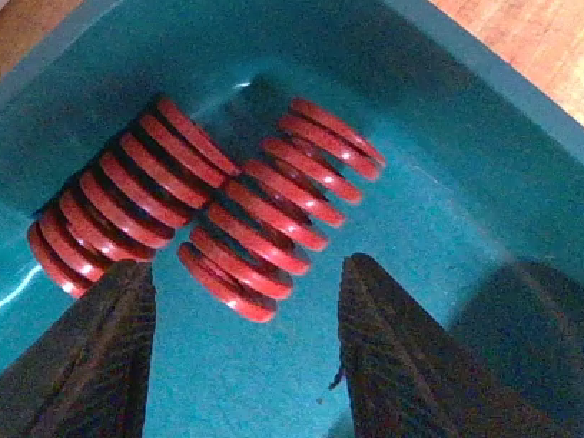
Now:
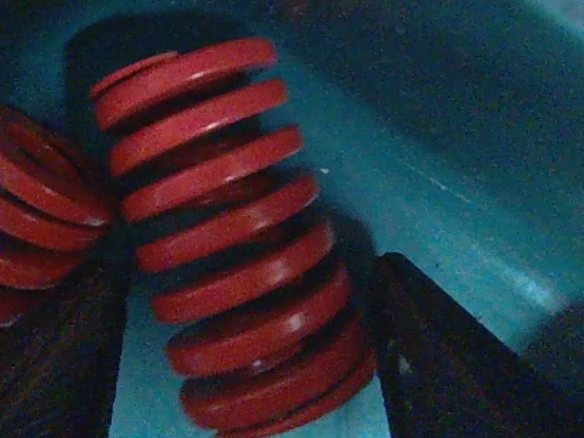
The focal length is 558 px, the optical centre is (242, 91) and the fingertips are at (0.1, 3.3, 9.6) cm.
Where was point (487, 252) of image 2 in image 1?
[461, 221]
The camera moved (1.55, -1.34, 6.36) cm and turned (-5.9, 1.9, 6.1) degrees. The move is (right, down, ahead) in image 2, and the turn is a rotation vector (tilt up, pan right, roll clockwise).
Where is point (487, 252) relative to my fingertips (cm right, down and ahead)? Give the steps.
In image 1: (461, 221)
Lens distortion: small
With the camera's turn undone = (461, 221) rotated by (5.9, -1.9, -6.1) degrees = (446, 138)
Disparity in y = 138 − 252 = -114 px
Pixels from centre = 138 − 91 = 47 px
Depth = (focal length × move down − pixels from centre × move ahead) ÷ disparity = (558 × (-1.34) − 47 × 6.36) ÷ (-114) = (-747.72 − 298.92) ÷ (-114) = -1046.64 ÷ (-114) = 9.2 cm
Right of the camera = (x − centre x) × depth ÷ focal length = (487 − 242) × 9.2 ÷ 558 = 4.0 cm
Down from the camera = (y − centre y) × depth ÷ focal length = (252 − 91) × 9.2 ÷ 558 = 2.7 cm
Offset = (right, down, depth) − fingertips = (4.0, 2.7, 9.2) − (0.1, 3.3, 9.6) = (3.9, -0.6, -0.4) cm
Between the fingers? maybe
